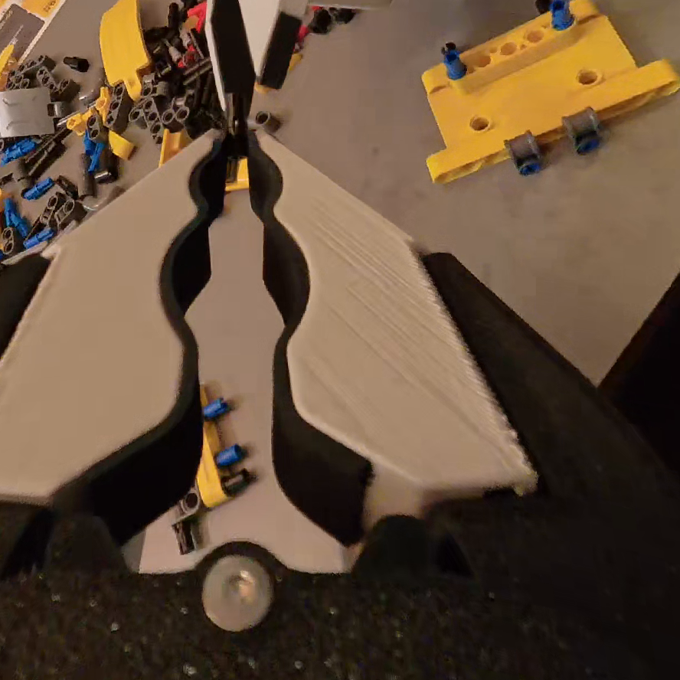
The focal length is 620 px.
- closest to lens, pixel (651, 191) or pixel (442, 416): Pixel (442, 416)
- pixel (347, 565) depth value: 19.5 cm
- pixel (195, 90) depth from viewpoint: 24.9 cm
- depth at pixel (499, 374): 8.4 cm
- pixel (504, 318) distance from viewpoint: 9.1 cm
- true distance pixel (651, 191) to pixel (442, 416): 13.5 cm
